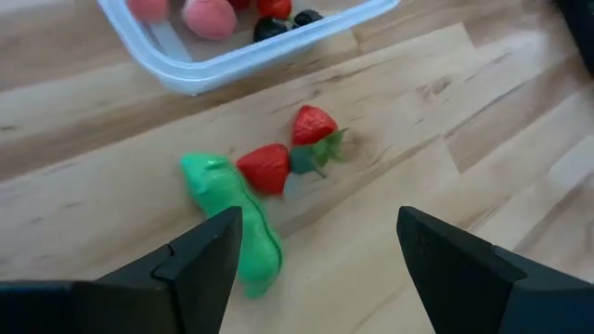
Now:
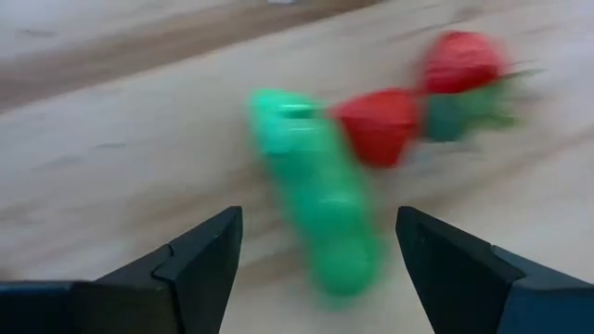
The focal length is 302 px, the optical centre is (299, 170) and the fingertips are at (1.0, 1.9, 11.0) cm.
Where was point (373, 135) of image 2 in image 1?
[264, 175]
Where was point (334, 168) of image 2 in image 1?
[241, 199]
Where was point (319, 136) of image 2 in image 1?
[230, 179]
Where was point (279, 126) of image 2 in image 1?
[204, 174]
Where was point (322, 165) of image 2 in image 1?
[232, 197]
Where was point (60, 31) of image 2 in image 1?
[30, 124]
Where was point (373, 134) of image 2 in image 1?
[264, 173]
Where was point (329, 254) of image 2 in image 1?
[249, 254]
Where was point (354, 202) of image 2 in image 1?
[259, 219]
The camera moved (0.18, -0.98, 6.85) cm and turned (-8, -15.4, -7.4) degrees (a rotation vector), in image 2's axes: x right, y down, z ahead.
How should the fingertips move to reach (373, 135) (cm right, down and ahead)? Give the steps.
Match in image 1: (264, 175)
Lens distortion: small
With the camera's turn undone = (264, 175) rotated by (8, 15.4, 7.4) degrees = (348, 133)
Disparity in x = 348 - 373 = -25 px
Pixels from centre = 348 - 299 = 49 px
Depth = (focal length × move right - pixels from centre × move ahead) / disparity = (302 × 0.18 - 49 × 6.85) / (-25) = (54.36 - 335.65) / (-25) = -281.29 / (-25) = 11.3 cm
Right of the camera = (x - centre x) × depth / focal length = (373 - 299) × 11.3 / 302 = 2.8 cm
Down from the camera = (y - centre y) × depth / focal length = (135 - 170) × 11.3 / 302 = -1.3 cm
From the fingertips = (right, down, depth) - fingertips = (2.8, -1.3, 11.3) - (1.0, 1.9, 11.0) = (1.8, -3.2, 0.3) cm
Between the fingers? no
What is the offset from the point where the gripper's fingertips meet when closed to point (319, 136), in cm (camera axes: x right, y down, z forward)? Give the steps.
Match in image 1: (230, 179)
Lens distortion: small
With the camera's turn undone = (230, 179) rotated by (8, 15.4, 7.4) degrees = (314, 133)
Disparity in x = 314 - 319 = -5 px, too small to triangulate
Depth by eye ≈ 10.3 cm
Right of the camera = (x - centre x) × depth / focal length = (319 - 299) × 10.3 / 302 = 0.7 cm
Down from the camera = (y - centre y) × depth / focal length = (136 - 170) × 10.3 / 302 = -1.2 cm
From the fingertips = (right, down, depth) - fingertips = (0.7, -1.2, 10.3) - (1.0, 1.9, 11.0) = (-0.3, -3.1, -0.7) cm
Between the fingers? no
